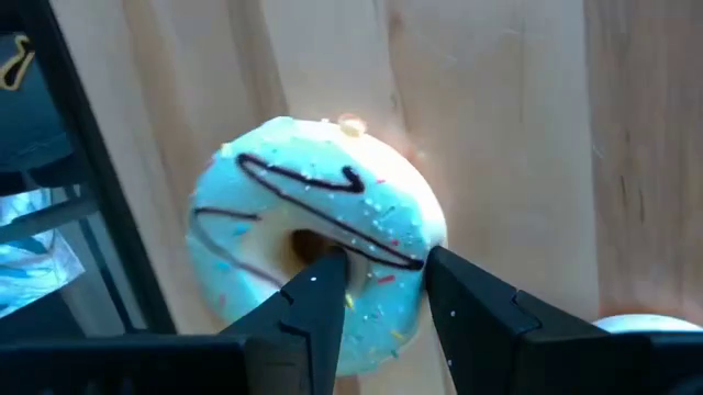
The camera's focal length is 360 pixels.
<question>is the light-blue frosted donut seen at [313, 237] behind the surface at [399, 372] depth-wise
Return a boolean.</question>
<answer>false</answer>
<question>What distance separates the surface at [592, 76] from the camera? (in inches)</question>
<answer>3.6</answer>
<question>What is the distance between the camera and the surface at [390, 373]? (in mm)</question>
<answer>148</answer>
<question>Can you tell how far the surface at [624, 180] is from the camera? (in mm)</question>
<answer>95</answer>
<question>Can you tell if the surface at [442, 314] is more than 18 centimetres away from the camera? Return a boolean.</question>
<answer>false</answer>
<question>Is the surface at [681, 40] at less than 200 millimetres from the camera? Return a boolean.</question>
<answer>true</answer>
